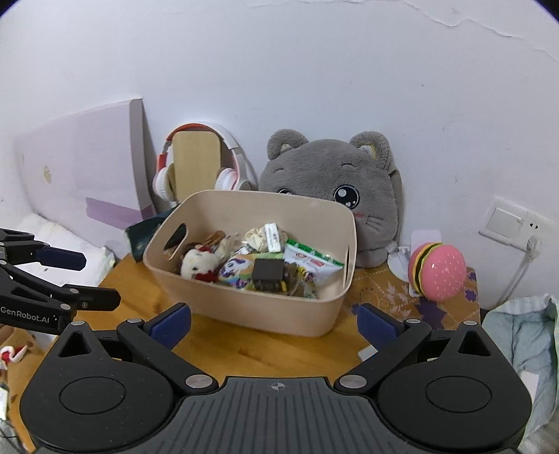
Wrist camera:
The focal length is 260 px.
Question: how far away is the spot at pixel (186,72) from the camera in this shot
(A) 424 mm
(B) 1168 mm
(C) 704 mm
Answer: A

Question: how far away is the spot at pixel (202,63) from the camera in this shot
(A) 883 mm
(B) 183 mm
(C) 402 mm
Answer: C

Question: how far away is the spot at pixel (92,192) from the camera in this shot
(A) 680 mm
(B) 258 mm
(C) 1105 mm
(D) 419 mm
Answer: A

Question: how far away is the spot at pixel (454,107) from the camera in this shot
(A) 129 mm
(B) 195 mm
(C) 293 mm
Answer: C

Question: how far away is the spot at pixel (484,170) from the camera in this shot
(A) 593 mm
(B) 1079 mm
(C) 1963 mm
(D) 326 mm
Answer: D

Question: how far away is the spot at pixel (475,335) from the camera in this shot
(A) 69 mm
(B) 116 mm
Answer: A

